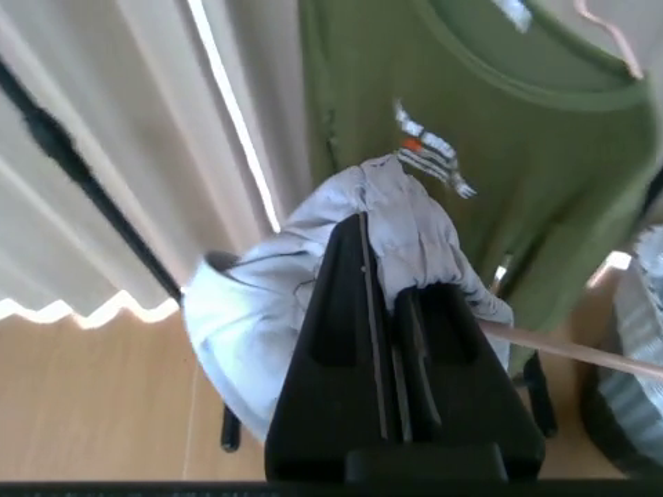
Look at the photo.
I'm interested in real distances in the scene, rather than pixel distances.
d(point column 254, row 224, point column 151, row 439): 673 mm.
d(point column 569, row 127, point column 46, row 309): 1472 mm.
d(point column 33, row 366, point column 154, row 153): 899 mm.
point column 151, row 439 depth: 1167 mm.
measured depth of point column 33, row 366: 1306 mm.
range to point column 46, row 309: 1352 mm.
